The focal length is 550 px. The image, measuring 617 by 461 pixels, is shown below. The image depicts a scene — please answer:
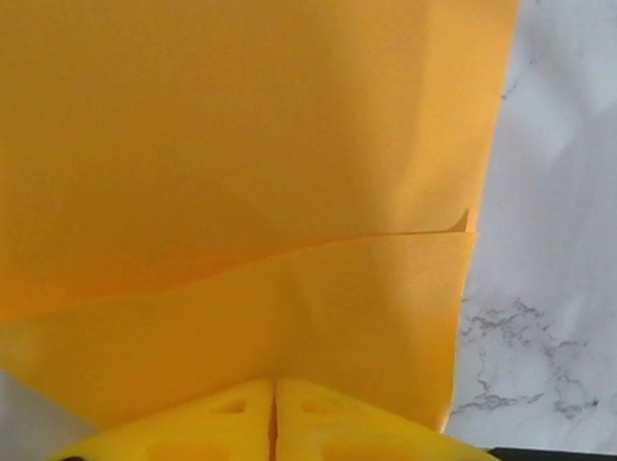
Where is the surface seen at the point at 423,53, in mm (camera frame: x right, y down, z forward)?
(19, -29, 92)

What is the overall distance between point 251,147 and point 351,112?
0.019 meters

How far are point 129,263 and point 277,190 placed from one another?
2.4 centimetres

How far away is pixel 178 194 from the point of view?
0.237ft

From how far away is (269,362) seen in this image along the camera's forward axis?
0.290 ft

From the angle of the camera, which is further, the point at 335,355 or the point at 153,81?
the point at 335,355

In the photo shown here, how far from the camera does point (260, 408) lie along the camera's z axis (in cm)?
7.7

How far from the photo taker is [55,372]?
0.068m

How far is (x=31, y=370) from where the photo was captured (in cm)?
6.6

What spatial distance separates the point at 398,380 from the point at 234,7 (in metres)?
0.075

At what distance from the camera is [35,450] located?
6.9 cm

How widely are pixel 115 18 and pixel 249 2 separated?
0.018m

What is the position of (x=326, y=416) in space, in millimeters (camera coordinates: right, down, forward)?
(2, 26, 75)

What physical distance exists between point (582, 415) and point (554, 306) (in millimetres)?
54

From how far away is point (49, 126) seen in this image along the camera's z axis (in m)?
0.060

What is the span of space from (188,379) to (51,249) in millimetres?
29

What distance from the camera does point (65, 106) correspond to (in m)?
0.061

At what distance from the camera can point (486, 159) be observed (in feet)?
0.356

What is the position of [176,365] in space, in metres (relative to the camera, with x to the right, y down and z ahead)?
(-0.019, 0.020, 0.078)

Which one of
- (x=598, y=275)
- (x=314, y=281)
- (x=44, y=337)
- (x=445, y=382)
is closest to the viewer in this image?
(x=44, y=337)

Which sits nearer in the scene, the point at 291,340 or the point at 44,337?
the point at 44,337

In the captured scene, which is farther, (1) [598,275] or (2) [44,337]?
(1) [598,275]

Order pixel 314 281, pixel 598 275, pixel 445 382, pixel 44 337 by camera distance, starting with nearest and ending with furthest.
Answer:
pixel 44 337
pixel 314 281
pixel 445 382
pixel 598 275
